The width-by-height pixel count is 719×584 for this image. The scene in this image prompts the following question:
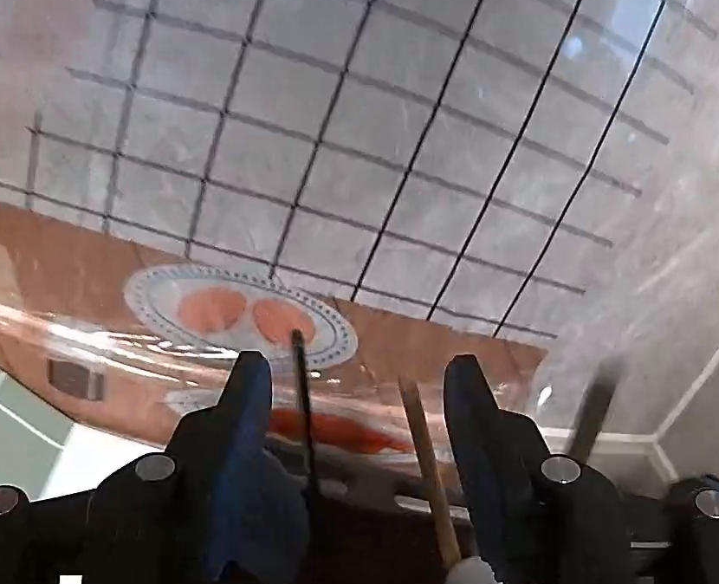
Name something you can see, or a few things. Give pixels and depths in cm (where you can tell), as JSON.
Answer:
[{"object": "thin dark handle", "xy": [305, 411]}, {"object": "wall decal", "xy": [353, 31], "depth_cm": 18.8}]

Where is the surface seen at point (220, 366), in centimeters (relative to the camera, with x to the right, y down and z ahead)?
(-7.1, 4.0, 26.7)

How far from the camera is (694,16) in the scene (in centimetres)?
19.0

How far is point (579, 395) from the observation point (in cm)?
31.6

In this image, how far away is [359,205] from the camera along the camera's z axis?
0.755 ft

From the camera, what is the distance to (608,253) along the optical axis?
259 millimetres

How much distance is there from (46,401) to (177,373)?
8.4cm

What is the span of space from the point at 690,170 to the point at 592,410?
16.9cm

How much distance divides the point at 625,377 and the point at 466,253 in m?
0.16

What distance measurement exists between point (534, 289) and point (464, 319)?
40 mm

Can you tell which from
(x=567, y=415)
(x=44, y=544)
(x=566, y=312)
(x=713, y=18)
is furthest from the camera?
(x=567, y=415)

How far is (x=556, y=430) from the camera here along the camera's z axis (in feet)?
1.09

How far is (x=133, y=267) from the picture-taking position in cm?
23.6

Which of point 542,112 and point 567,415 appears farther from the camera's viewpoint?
point 567,415

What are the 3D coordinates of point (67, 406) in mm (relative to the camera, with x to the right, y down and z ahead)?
(-161, 68, 261)

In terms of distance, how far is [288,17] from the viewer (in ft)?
0.60

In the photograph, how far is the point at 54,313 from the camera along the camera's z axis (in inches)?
9.58

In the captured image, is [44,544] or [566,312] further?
[566,312]
